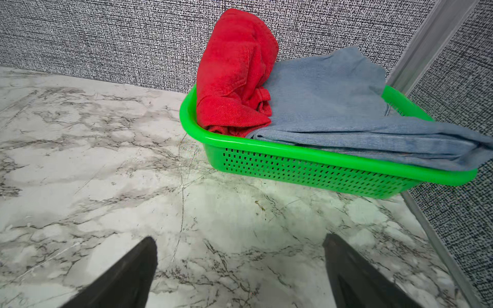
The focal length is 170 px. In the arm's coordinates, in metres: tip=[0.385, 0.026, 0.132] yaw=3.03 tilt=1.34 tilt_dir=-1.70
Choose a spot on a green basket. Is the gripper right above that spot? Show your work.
Green basket: pixel (377, 179)
Where the gripper would land: (231, 303)
Error right in the image: about 0.181 m
Error up in the image: about 0.112 m
Image right, in the arm's axes = (cos(yaw), sin(yaw)) = (cos(3.03), sin(3.03)) = (-0.994, 0.111)
Image up, in the arm's axes = (-sin(yaw), cos(yaw)) = (-0.111, -0.994)
Move = error right * image right + error up * image up = 0.181 * (-0.994, 0.111) + 0.112 * (-0.111, -0.994) = (-0.192, -0.091) m
Target = tip + move = (0.385, 0.026) + (-0.192, -0.091) = (0.193, -0.065) m
Distance to move = sqrt((-0.192)^2 + (-0.091)^2) = 0.212 m
Lined up (within 0.02 m)? 0.212 >= 0.02, so no
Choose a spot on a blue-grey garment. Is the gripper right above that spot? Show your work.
Blue-grey garment: pixel (331, 110)
Where the gripper would land: (231, 303)
Error right in the image: about 0.154 m
Error up in the image: about 0.228 m
Image right, in the arm's axes = (cos(yaw), sin(yaw)) = (cos(3.03), sin(3.03)) = (-0.994, 0.111)
Image up, in the arm's axes = (-sin(yaw), cos(yaw)) = (-0.111, -0.994)
Move = error right * image right + error up * image up = 0.154 * (-0.994, 0.111) + 0.228 * (-0.111, -0.994) = (-0.178, -0.210) m
Target = tip + move = (0.385, 0.026) + (-0.178, -0.210) = (0.207, -0.184) m
Distance to move = sqrt((-0.178)^2 + (-0.210)^2) = 0.275 m
Lined up (within 0.02 m)? 0.275 >= 0.02, so no
